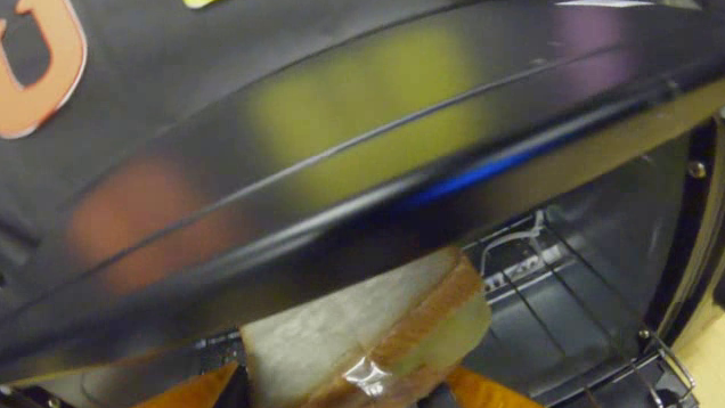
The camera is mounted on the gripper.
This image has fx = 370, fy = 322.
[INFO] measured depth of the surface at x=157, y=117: 0.41 m
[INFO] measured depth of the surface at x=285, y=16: 0.39 m
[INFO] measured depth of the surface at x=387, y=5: 0.40 m
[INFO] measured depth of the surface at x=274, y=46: 0.40 m
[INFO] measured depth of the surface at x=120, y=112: 0.40 m
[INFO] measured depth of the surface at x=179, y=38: 0.38 m
